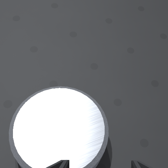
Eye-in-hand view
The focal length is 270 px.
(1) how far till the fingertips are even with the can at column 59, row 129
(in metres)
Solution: 0.078 m.
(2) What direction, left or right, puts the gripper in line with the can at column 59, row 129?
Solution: Left.
